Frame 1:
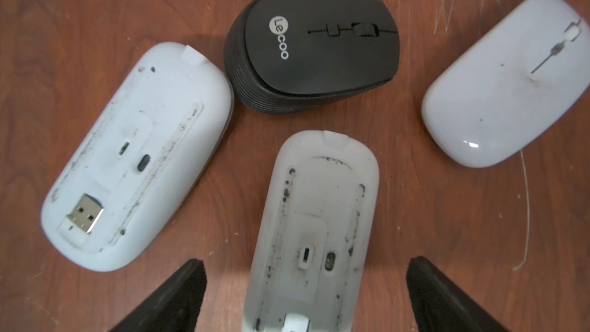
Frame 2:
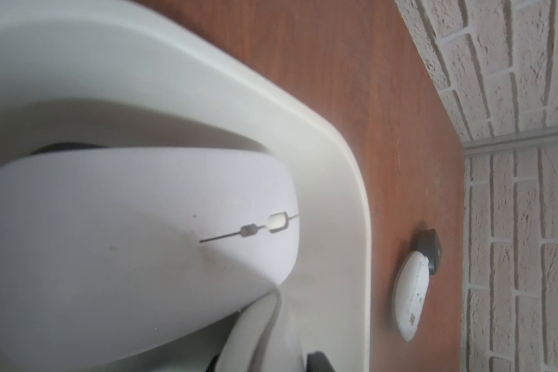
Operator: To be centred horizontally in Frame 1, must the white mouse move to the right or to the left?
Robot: left
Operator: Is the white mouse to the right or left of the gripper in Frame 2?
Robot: left
